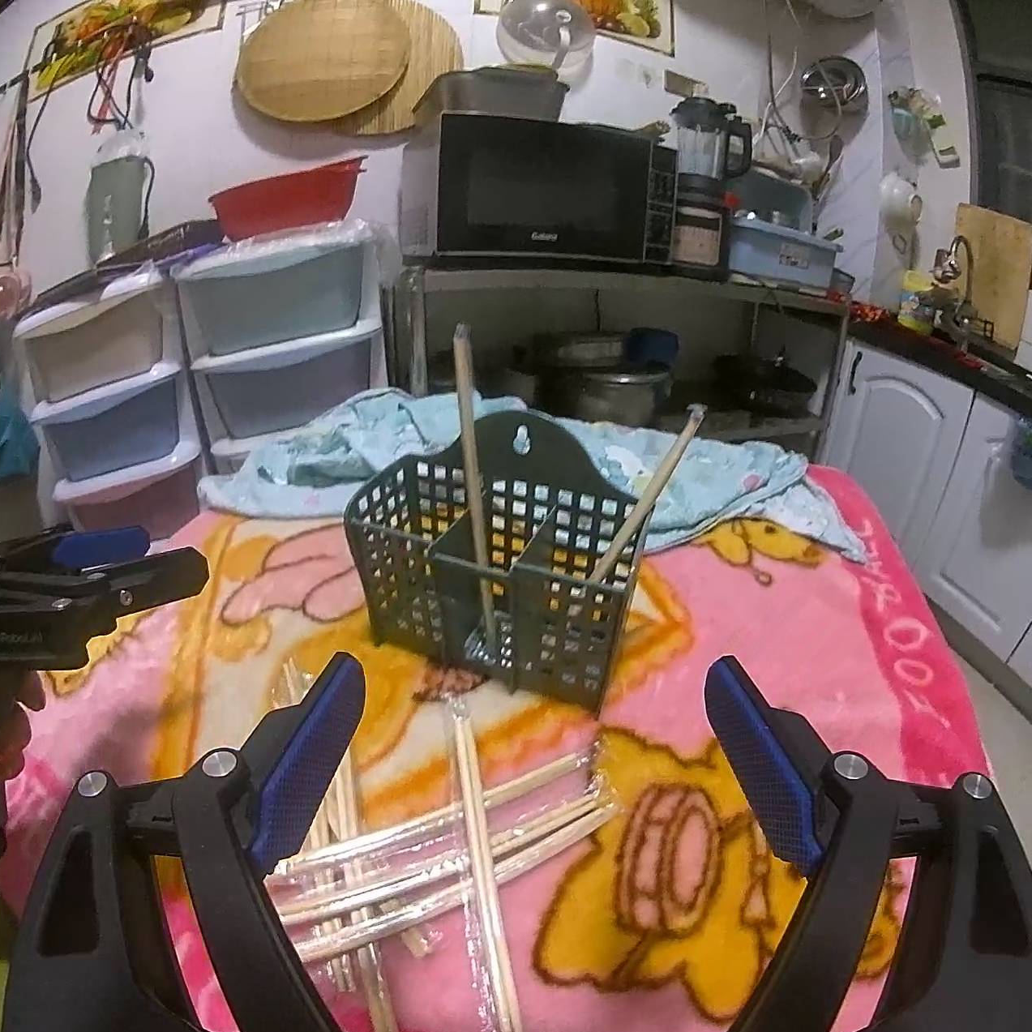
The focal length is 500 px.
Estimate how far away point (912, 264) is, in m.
1.232
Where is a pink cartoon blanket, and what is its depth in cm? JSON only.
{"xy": [640, 942], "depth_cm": 17.9}
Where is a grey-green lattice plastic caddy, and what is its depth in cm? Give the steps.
Position in the image: (554, 514)
Endpoints: (458, 667), (527, 412)
Apparent size = √((527 − 458)² + (667 − 412)²) = 264 px
Actual size ≈ 17.4 cm
Distance from the camera = focal length × actual size ÷ apparent size = 500 × 17.4 ÷ 264 = 33.0 cm
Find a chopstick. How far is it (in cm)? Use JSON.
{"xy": [671, 459], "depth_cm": 27.1}
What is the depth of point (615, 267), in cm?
84.1
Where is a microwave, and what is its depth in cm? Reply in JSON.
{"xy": [491, 188], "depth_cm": 66.9}
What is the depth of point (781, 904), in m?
0.186
